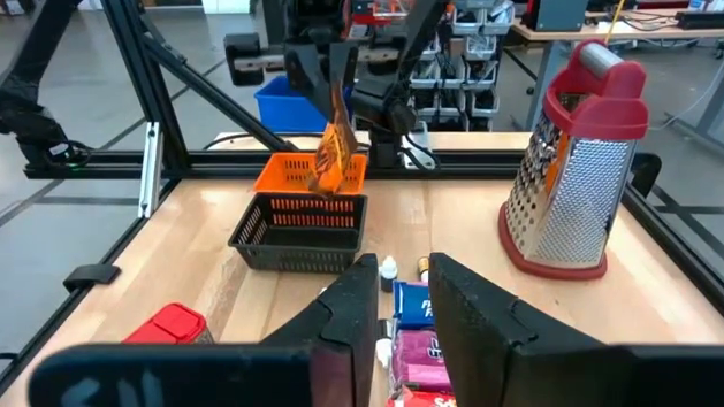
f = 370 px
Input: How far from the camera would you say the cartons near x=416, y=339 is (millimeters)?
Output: 250 millimeters
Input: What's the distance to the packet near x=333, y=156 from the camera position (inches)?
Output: 14.3 inches
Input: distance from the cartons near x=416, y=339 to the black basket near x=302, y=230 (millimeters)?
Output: 308 millimeters
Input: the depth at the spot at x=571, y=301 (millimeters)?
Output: 419 millimeters
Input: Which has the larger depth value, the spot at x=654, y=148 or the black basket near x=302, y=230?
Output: the spot at x=654, y=148
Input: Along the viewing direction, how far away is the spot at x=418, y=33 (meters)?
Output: 0.560 meters
